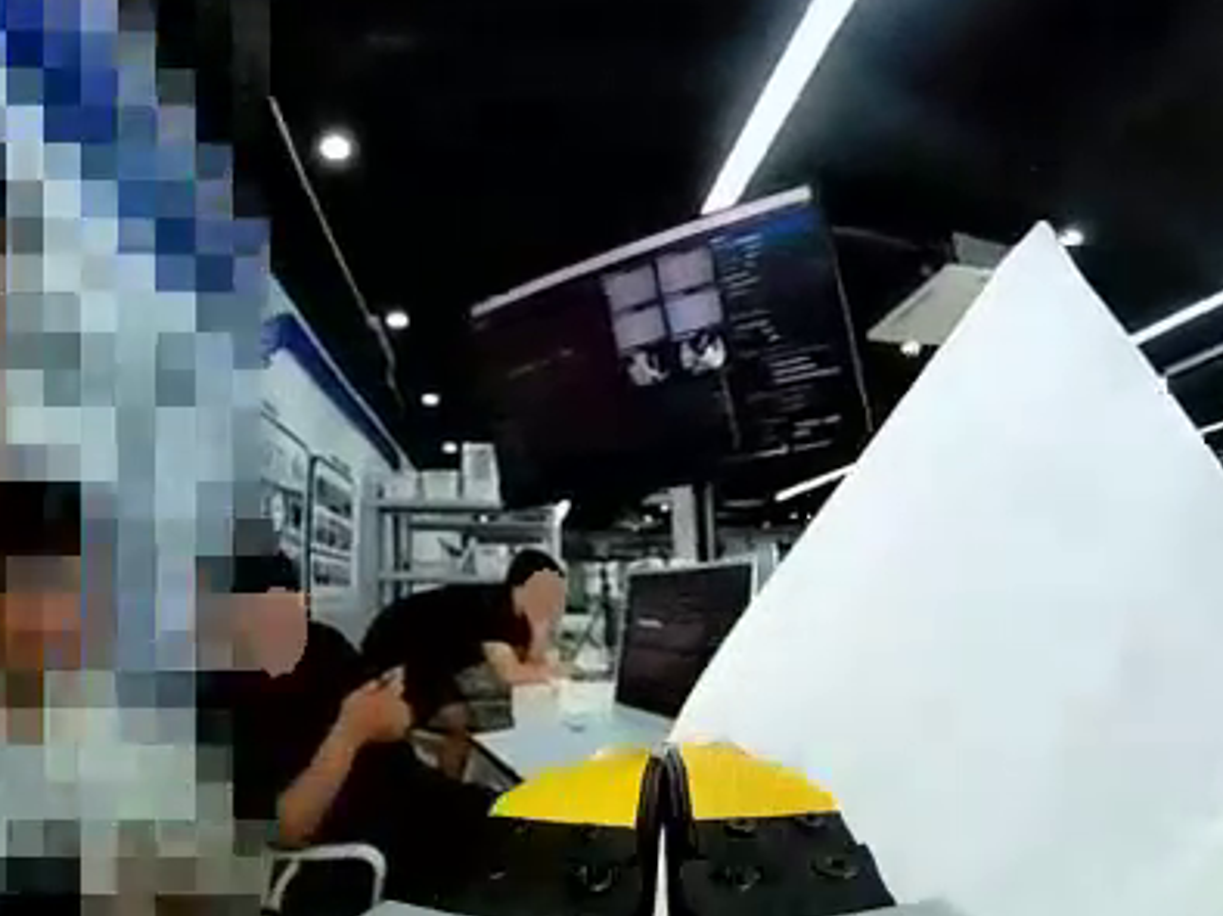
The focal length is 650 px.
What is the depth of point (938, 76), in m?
2.060
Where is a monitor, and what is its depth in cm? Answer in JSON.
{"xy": [681, 358], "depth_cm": 87.4}
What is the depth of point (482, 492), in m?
4.788
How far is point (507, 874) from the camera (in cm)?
6.7
